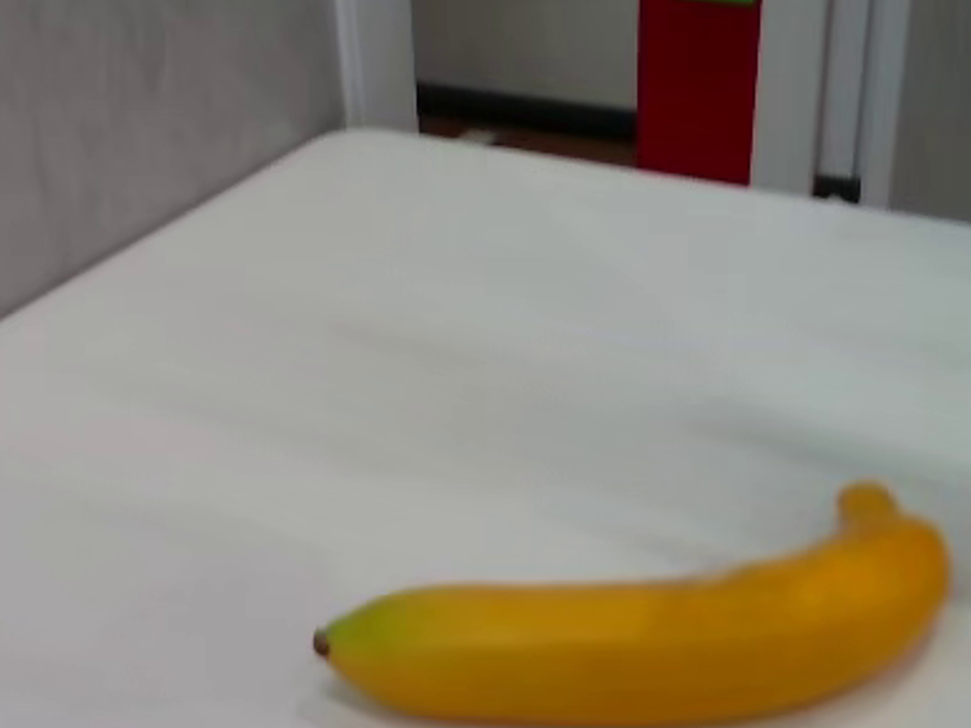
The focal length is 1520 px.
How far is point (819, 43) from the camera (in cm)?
95.1
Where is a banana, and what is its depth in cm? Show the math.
Position in the image: (641, 638)
Edge pixels: (375, 702), (949, 567)
Apparent size = √((949 - 375)² + (702 - 567)²) = 590 px
Physical size ≈ 16.8 cm
Depth = focal length × physical size / apparent size = 1520 × 16.8 / 590 = 43.3 cm
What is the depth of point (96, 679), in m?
0.47
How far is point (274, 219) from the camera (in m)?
0.75
